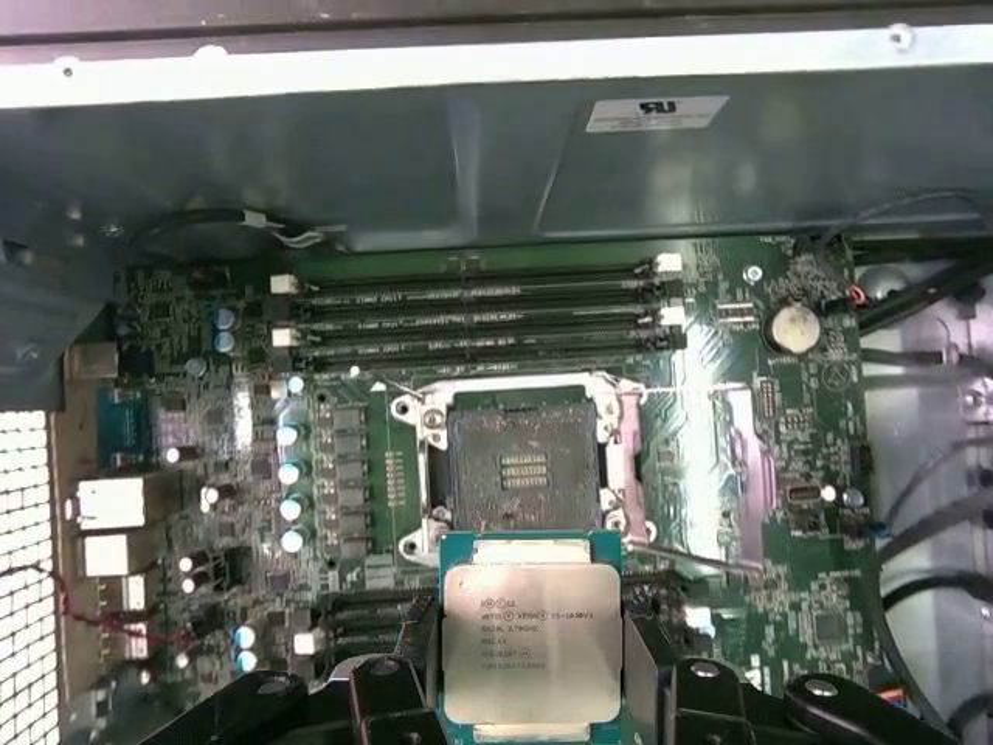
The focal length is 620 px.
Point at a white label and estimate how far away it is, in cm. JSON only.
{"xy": [657, 114], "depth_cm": 14.3}
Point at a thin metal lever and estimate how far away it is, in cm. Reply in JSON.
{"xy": [689, 554], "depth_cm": 25.0}
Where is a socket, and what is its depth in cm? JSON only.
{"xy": [512, 464], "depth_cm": 24.5}
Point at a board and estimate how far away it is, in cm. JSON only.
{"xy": [202, 421], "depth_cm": 24.7}
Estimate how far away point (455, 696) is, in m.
0.148
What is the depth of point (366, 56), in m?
0.100
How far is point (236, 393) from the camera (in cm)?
24.7
